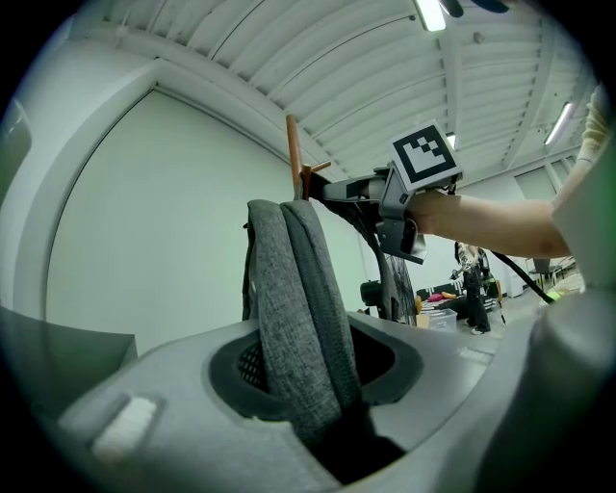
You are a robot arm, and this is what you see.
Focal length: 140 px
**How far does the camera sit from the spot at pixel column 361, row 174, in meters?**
2.41 m.

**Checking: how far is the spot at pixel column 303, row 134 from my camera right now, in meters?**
1.52 m.

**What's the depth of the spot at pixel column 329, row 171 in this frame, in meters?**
2.02 m.

